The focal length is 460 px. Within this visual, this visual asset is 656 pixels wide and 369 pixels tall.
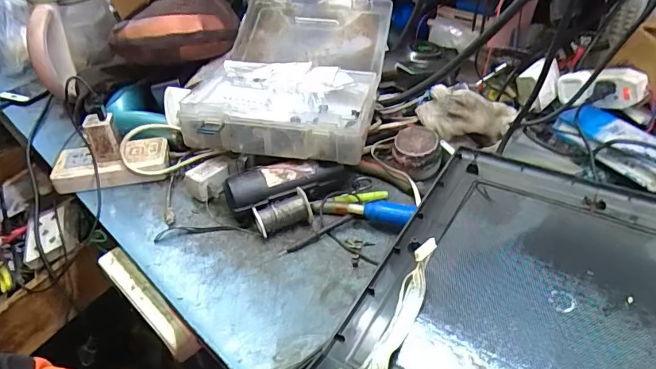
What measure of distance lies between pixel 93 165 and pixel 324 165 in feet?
1.032

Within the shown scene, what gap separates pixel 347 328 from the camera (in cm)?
38.3

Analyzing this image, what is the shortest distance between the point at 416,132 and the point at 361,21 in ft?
0.800

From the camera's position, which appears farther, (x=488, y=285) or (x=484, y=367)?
(x=488, y=285)

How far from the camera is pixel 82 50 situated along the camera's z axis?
90.1cm

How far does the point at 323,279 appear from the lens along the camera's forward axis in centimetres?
50.2

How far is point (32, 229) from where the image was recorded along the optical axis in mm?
705

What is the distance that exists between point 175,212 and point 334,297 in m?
0.254

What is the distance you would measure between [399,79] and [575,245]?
0.426 m

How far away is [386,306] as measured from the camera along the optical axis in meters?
0.399

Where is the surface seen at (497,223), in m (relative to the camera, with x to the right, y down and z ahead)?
(0.168, 0.039, 0.459)

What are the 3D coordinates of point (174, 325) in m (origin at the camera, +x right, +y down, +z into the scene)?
(-0.167, 0.153, 0.504)

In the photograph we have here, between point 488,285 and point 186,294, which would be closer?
point 488,285

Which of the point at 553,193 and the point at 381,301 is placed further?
the point at 553,193

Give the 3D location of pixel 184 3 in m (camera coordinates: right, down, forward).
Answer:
(-0.203, -0.256, 0.658)

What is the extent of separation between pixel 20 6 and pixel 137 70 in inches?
15.99

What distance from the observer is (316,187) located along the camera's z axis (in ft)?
1.942

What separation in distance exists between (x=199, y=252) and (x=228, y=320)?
108 mm

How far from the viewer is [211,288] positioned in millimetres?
501

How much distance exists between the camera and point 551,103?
0.694 m

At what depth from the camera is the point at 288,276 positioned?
50.6 cm

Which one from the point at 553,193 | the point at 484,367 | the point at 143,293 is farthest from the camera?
the point at 143,293

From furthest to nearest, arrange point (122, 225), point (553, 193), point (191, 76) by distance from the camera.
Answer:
point (191, 76) > point (122, 225) > point (553, 193)
